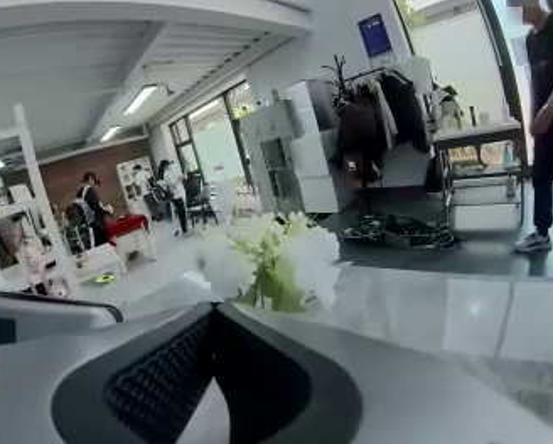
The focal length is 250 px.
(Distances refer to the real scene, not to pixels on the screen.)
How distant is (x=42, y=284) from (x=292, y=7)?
377.4 cm

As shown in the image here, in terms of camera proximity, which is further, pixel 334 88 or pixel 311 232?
pixel 334 88

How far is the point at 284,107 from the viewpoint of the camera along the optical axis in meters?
3.196

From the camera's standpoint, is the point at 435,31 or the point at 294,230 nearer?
the point at 294,230

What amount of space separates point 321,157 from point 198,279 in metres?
2.538

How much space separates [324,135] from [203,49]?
7.042 ft

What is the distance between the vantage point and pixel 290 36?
3.090 m

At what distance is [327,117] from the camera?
10.412ft

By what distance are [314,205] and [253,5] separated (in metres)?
2.445

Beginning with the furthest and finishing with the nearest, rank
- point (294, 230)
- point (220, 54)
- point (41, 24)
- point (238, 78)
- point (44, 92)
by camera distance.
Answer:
point (238, 78), point (220, 54), point (44, 92), point (41, 24), point (294, 230)

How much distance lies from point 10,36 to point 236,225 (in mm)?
2710

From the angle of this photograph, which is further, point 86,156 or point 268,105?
point 86,156

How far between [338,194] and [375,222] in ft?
2.781

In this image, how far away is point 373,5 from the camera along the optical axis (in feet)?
7.672

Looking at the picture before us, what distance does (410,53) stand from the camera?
249.9cm

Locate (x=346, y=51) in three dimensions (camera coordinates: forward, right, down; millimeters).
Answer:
(2790, 959, -2065)

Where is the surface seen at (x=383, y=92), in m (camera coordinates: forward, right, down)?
(2.544, 1.215, -1.355)

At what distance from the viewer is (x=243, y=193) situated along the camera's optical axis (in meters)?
4.782

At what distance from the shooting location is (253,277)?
0.214 meters

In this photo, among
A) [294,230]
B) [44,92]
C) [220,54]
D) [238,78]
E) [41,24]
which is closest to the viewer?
[294,230]

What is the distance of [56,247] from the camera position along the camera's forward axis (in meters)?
1.124

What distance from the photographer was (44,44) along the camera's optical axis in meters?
1.405

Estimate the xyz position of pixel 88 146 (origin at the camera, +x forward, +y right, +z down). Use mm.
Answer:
(4144, -3794, -1475)
